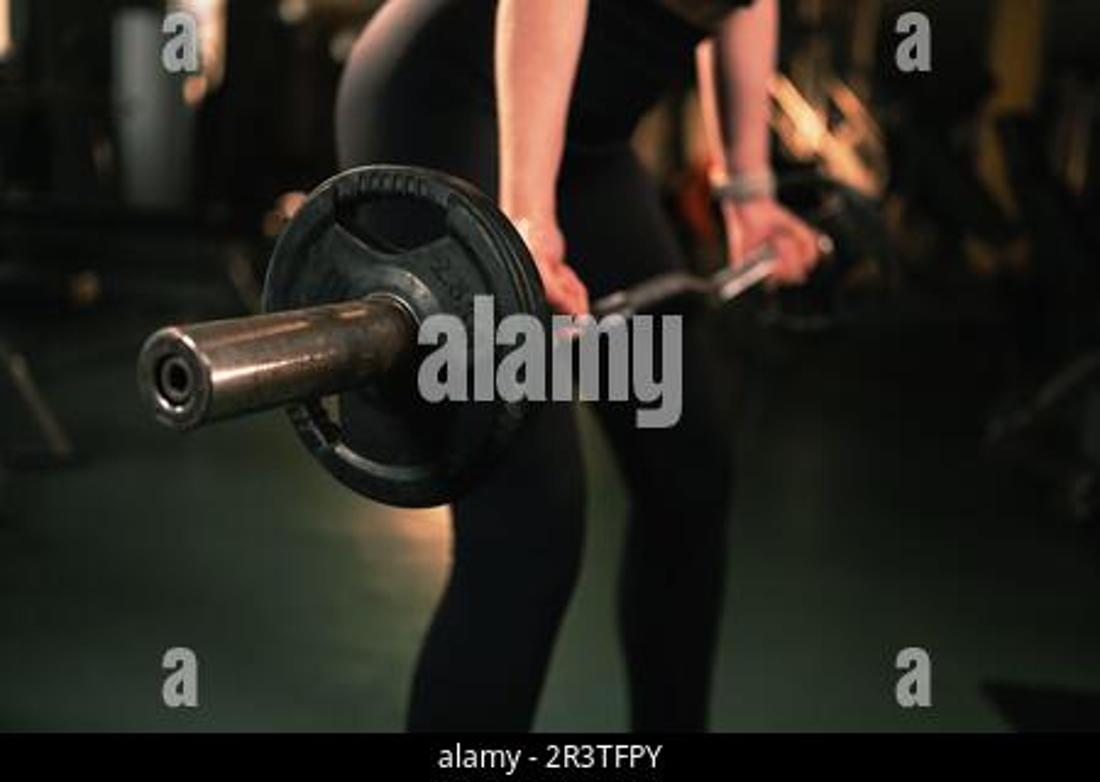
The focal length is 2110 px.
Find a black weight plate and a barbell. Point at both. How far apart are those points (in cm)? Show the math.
Black weight plate: pixel (426, 287), depth ≈ 180.1 cm
Barbell: pixel (377, 338), depth ≈ 174.3 cm
Gap across the image ≈ 5.9 cm
Depth gap = 180.1 - 174.3 = 5.8 cm
Distance = sqrt(gap across the image^2 + depth gap^2) = sqrt(5.9^2 + 5.8^2) = 8.3 cm
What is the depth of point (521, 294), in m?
1.748
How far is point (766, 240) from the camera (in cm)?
260.3
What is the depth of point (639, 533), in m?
2.445
